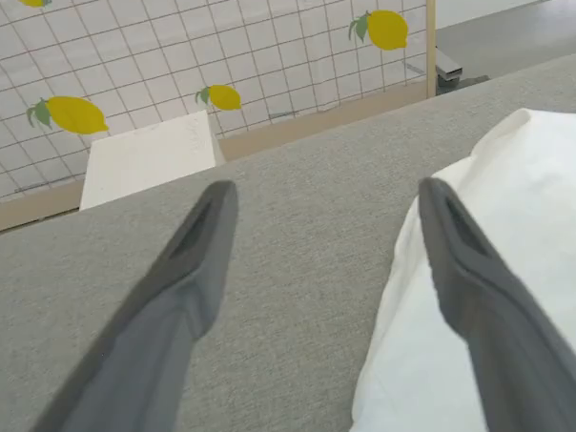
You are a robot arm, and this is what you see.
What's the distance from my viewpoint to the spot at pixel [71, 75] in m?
0.770 m

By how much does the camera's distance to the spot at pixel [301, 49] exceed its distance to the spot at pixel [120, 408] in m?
0.767 m

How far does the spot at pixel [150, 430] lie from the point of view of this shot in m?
0.068 m

